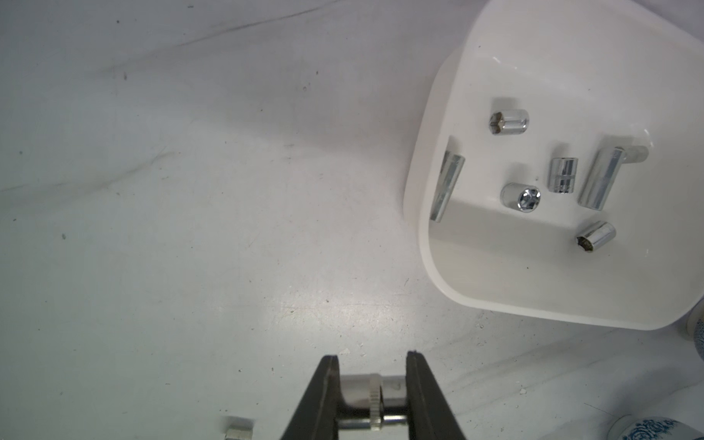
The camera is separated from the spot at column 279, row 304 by 20.2cm.
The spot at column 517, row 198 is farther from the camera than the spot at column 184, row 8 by 4.8cm.
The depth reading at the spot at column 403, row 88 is 17.5cm.
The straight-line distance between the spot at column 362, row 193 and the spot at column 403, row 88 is 7.4cm.
